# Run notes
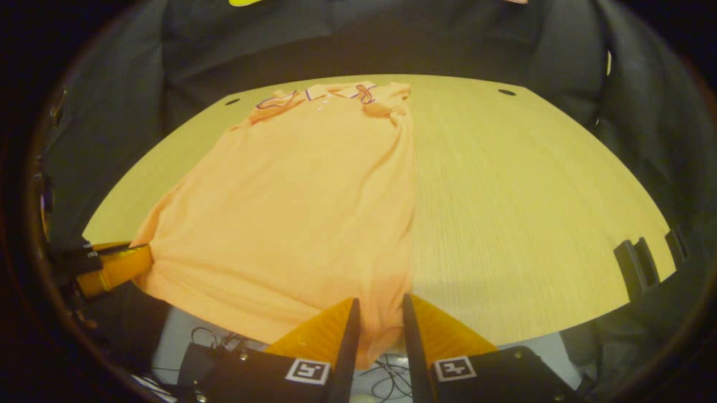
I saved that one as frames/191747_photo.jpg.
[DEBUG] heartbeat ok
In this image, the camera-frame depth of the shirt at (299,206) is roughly 8.2 inches.
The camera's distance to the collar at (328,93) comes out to 18.6 inches.
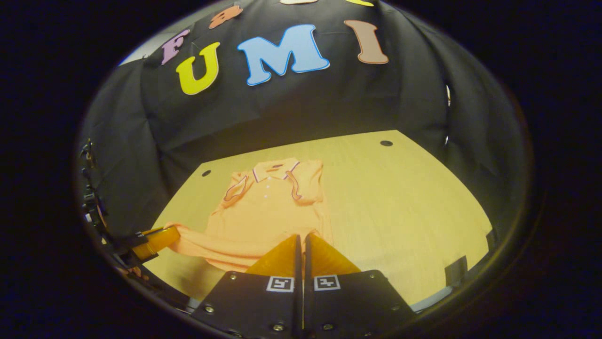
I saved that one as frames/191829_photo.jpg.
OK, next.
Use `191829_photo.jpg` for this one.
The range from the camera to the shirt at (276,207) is 14.1 inches.
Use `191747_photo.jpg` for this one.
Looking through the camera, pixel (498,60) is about 19.7 inches away.
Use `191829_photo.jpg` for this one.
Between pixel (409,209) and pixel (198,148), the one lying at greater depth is pixel (198,148).
